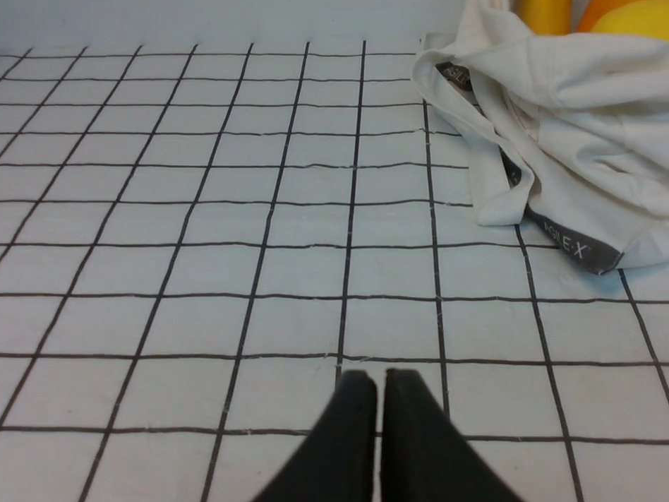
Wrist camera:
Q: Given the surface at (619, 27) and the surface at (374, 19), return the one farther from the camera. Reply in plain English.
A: It's the surface at (374, 19).
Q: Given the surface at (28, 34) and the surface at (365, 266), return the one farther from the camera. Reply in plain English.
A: It's the surface at (28, 34).
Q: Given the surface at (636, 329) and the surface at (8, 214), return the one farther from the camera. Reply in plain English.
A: It's the surface at (8, 214).
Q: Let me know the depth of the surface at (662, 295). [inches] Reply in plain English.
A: Depth: 12.1 inches.
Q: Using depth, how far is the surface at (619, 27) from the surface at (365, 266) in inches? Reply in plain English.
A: 7.6 inches
